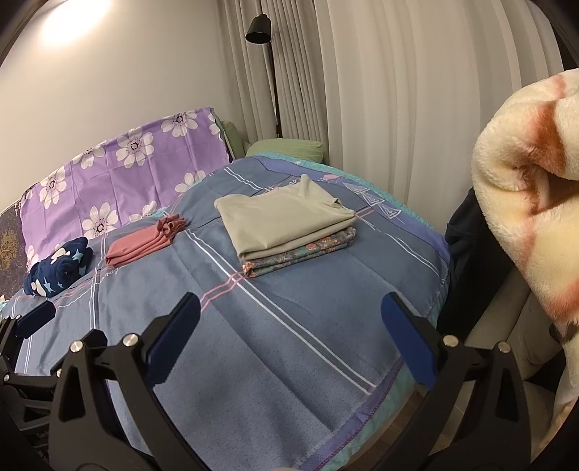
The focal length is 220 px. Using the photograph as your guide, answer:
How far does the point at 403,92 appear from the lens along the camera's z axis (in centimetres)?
62.3

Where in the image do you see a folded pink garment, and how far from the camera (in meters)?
[142, 242], 0.469 meters

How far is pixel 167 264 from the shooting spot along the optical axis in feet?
1.34

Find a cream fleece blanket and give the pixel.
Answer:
(532, 187)

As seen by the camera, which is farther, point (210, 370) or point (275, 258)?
point (275, 258)

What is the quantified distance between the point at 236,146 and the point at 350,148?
2.603 feet

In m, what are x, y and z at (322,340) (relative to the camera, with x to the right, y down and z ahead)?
(0.040, 0.141, 0.257)

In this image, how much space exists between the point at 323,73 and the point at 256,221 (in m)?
0.87

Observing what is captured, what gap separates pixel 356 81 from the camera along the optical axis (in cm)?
73.4

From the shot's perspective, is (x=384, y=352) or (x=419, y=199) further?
(x=419, y=199)

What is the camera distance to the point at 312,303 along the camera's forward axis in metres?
0.31

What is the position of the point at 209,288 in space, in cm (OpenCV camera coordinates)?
(-12.9, 9.3, 33.1)

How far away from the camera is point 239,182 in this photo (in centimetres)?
82.1

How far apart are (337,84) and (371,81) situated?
0.18m

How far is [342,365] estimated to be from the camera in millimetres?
228

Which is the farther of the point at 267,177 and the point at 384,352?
the point at 267,177

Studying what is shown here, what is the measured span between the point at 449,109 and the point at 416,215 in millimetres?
405

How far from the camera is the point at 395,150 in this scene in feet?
2.57

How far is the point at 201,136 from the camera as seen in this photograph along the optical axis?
1.19 m
